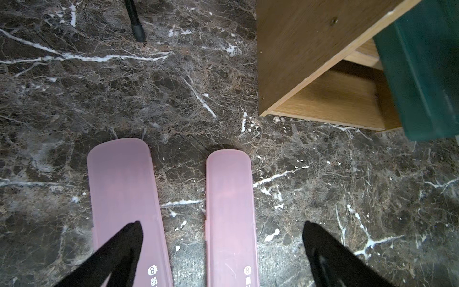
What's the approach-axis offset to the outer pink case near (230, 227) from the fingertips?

Estimated 9.2 cm.

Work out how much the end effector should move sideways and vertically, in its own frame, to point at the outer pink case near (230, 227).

Move the gripper 0.7 cm to the right and 12.4 cm down.

